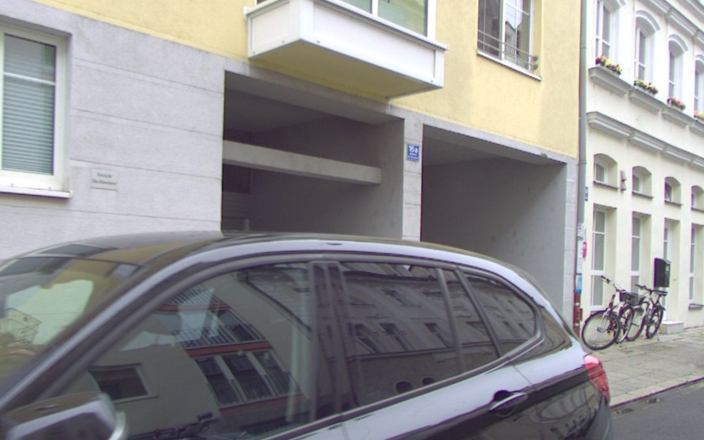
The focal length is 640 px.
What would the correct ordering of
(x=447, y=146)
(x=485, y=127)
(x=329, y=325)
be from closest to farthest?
(x=329, y=325), (x=485, y=127), (x=447, y=146)

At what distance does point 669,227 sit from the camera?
54.3 ft

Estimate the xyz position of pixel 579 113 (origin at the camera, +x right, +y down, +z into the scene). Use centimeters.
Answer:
(388, -174, 1193)

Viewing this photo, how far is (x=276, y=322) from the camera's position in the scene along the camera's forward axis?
341 cm

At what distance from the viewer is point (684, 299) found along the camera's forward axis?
53.3 feet

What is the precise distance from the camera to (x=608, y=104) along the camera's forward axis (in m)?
13.1

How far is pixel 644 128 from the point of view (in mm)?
13991

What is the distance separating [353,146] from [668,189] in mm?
9489

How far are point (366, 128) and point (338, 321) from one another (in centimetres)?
540

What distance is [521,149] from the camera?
10.8m

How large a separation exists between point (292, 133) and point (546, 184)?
4826 millimetres

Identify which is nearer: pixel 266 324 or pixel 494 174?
pixel 266 324

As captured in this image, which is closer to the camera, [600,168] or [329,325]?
[329,325]

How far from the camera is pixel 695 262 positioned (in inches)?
665

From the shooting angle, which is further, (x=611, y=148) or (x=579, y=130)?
(x=611, y=148)

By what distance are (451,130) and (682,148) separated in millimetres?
8823

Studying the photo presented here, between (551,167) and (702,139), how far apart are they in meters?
7.47

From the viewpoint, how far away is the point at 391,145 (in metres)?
8.48

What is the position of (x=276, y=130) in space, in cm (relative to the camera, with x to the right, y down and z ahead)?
(-119, -134, 1005)

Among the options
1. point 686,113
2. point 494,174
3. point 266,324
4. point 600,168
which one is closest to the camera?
point 266,324

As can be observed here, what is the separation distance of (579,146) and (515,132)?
2.17 metres

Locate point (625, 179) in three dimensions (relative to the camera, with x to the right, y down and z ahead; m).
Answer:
(5.31, -0.73, 13.61)

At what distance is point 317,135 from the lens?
30.8ft
